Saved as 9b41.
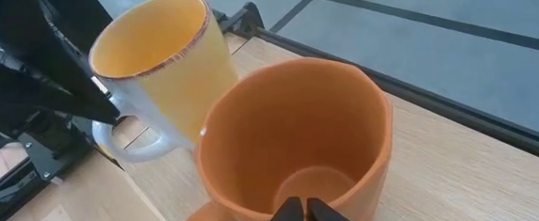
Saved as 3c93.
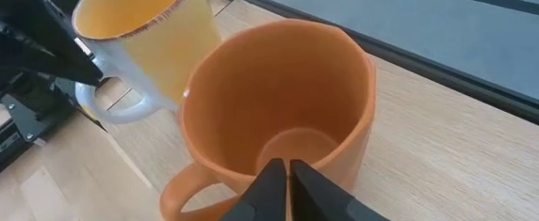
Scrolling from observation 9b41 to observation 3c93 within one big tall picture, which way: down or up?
down
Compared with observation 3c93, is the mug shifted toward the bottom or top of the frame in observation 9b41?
bottom
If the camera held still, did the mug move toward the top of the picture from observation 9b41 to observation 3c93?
yes
